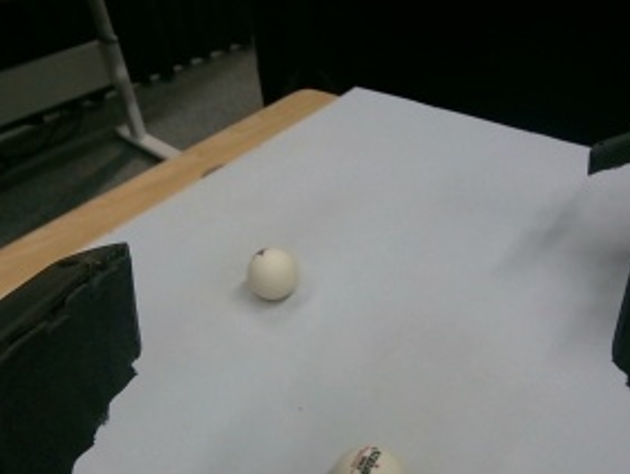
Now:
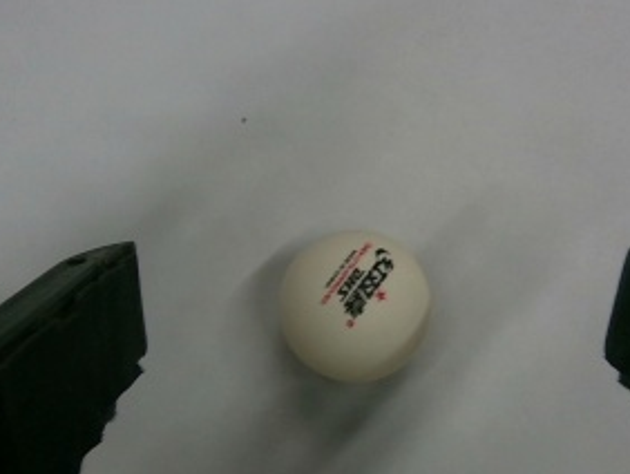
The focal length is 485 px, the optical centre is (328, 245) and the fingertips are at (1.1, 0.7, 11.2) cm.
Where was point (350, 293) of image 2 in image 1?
[362, 467]
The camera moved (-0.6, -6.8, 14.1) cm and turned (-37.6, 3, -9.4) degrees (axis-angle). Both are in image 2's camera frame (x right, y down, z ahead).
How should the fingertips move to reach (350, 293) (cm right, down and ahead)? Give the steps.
In image 1: (362, 467)
Lens distortion: small
Corrected for the turn = (362, 467) rotated by (37.6, -3, 9.4) degrees = (326, 135)
Disparity in y = 135 - 293 = -158 px
Pixels from centre = 135 - 245 = -110 px
Depth = (focal length × move down - pixels from centre × move ahead) / disparity = (485 × (-6.8) - (-110) × 14.1) / (-158) = (-3298 - (-1551)) / (-158) = -1747 / (-158) = 11.1 cm
Right of the camera = (x - centre x) × depth / focal length = (350 - 328) × 11.1 / 485 = 0.5 cm
Down from the camera = (y - centre y) × depth / focal length = (293 - 245) × 11.1 / 485 = 1.1 cm
Offset = (right, down, depth) - fingertips = (0.5, 1.1, 11.1) - (1.1, 0.7, 11.2) = (-0.6, 0.4, -0.1) cm
Would closing now pinch that exact spot? yes
